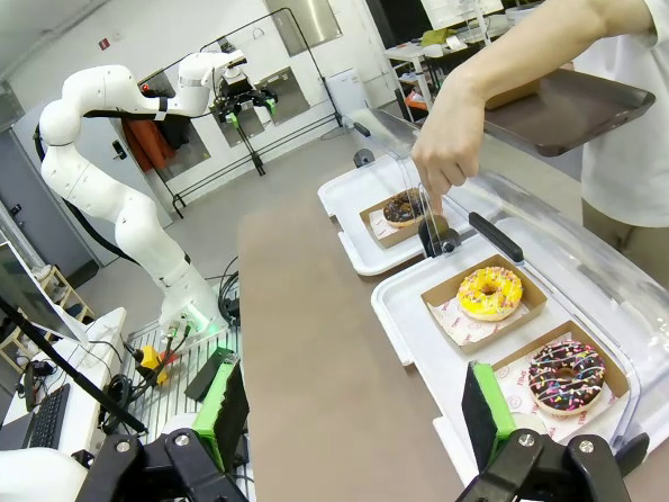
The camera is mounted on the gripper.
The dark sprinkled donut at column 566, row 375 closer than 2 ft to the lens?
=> yes
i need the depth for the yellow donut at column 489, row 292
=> about 1.9 ft
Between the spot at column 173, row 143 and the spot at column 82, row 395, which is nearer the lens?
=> the spot at column 82, row 395
